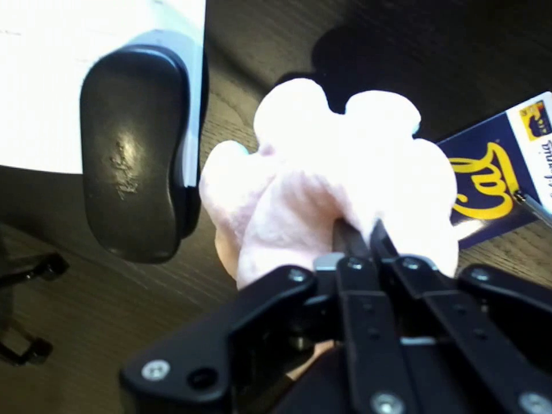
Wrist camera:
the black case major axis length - 175 millimetres
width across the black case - 84 millimetres
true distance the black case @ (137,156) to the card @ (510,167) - 276 millimetres
